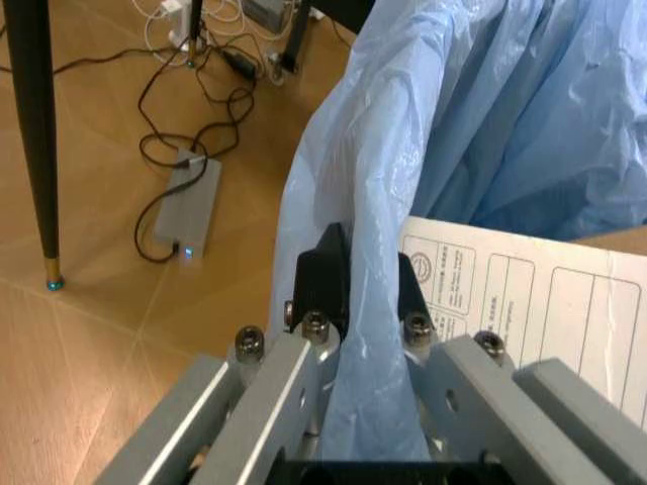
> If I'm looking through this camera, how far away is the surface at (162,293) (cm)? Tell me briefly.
In this image, the depth of the surface at (162,293) is roughly 86.1 cm.
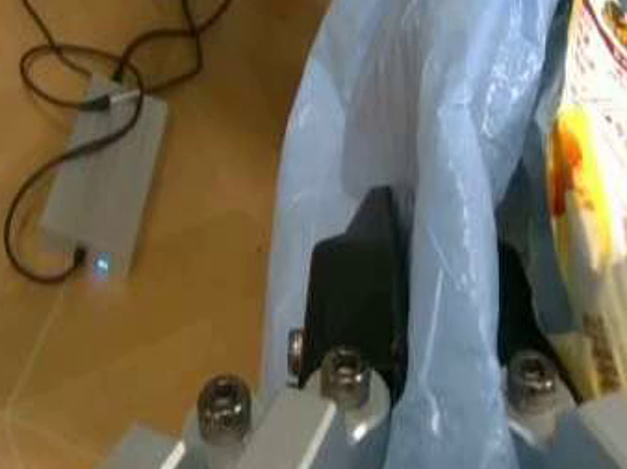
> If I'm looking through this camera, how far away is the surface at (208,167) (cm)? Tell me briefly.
In this image, the depth of the surface at (208,167) is roughly 111.2 cm.
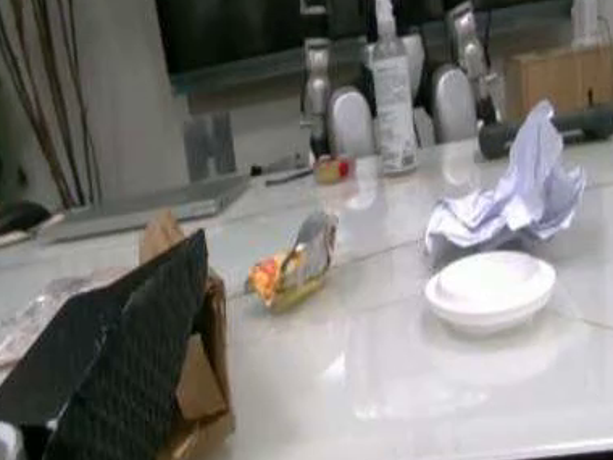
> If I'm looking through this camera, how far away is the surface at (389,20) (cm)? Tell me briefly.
In this image, the depth of the surface at (389,20) is roughly 78.5 cm.
